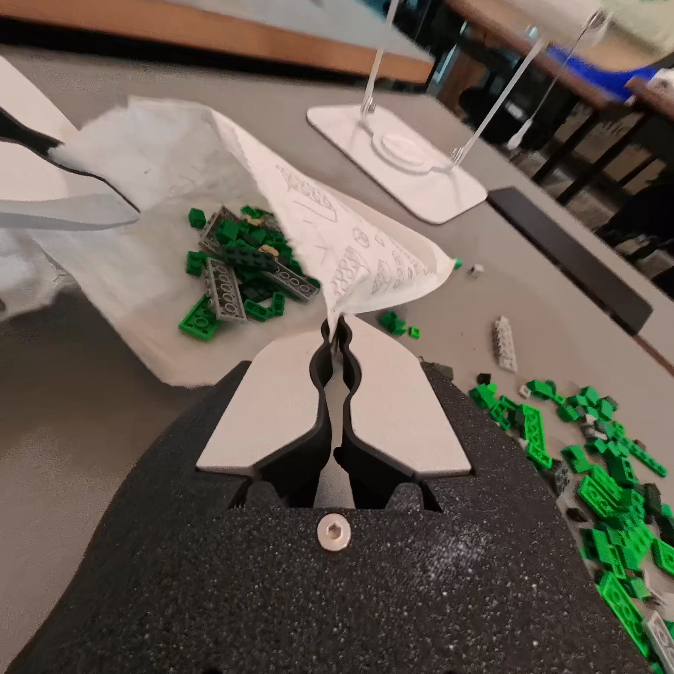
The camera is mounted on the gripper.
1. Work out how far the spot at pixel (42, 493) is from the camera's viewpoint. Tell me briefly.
The estimated depth of the spot at pixel (42, 493) from the camera is 11.5 centimeters.
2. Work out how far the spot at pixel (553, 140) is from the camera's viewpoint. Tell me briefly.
The estimated depth of the spot at pixel (553, 140) from the camera is 275.1 centimeters.
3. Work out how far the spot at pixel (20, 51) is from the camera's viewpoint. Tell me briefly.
The estimated depth of the spot at pixel (20, 51) from the camera is 24.9 centimeters.
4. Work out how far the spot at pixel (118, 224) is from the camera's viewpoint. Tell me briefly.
The estimated depth of the spot at pixel (118, 224) from the camera is 12.9 centimeters.
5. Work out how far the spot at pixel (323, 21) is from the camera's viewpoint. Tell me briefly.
The estimated depth of the spot at pixel (323, 21) from the camera is 42.6 centimeters.
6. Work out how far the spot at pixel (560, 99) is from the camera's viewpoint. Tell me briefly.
The estimated depth of the spot at pixel (560, 99) from the camera is 120.2 centimeters.
